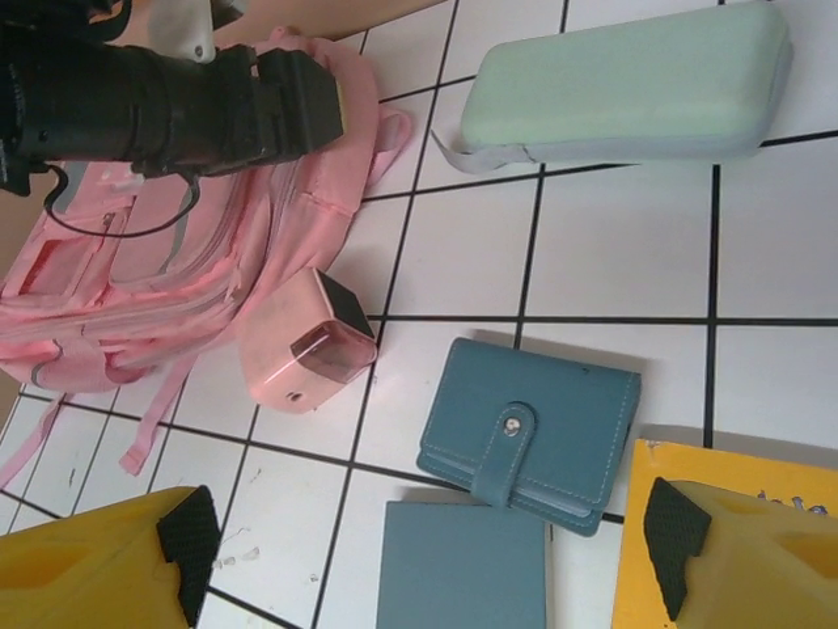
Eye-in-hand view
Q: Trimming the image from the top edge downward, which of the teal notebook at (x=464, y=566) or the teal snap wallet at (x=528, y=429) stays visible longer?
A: the teal notebook
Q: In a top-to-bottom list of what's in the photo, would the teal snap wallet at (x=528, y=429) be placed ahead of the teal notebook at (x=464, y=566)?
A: yes
